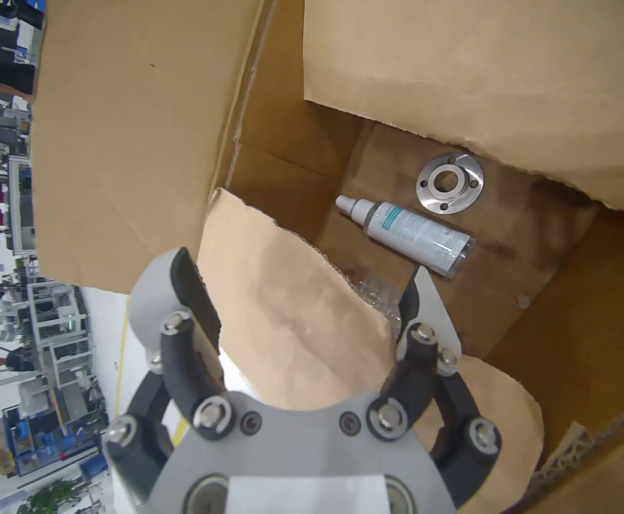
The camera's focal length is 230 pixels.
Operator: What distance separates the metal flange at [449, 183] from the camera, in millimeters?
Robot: About 204 mm.
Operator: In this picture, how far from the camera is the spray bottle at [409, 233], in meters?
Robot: Estimated at 0.208 m.
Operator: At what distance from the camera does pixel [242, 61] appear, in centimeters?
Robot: Roughly 14.5 cm.
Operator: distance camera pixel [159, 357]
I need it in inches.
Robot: 3.0 in or so.
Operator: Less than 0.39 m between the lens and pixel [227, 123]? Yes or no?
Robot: yes
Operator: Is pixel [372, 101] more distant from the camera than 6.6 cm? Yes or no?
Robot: yes
